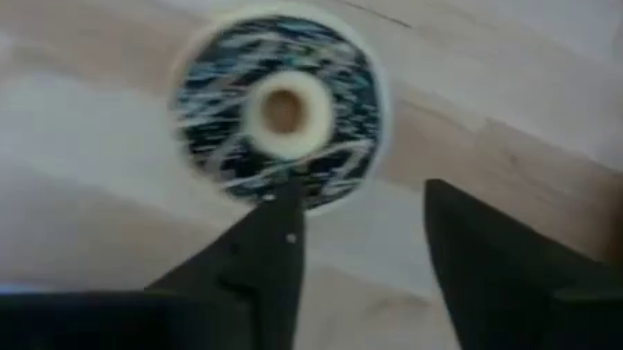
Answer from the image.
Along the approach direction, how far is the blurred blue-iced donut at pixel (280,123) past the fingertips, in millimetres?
56

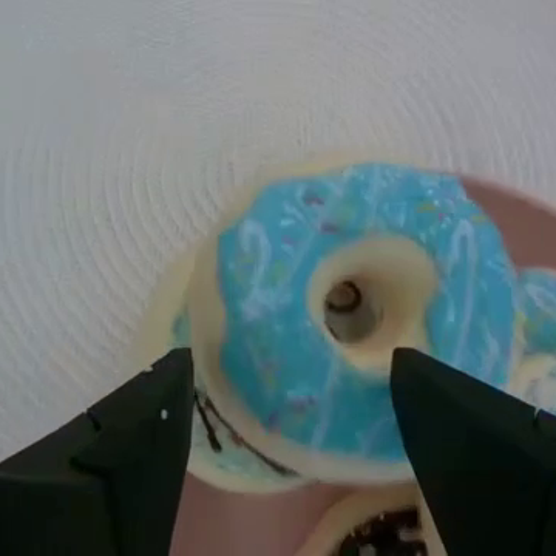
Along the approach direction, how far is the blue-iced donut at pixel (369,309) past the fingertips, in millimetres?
24

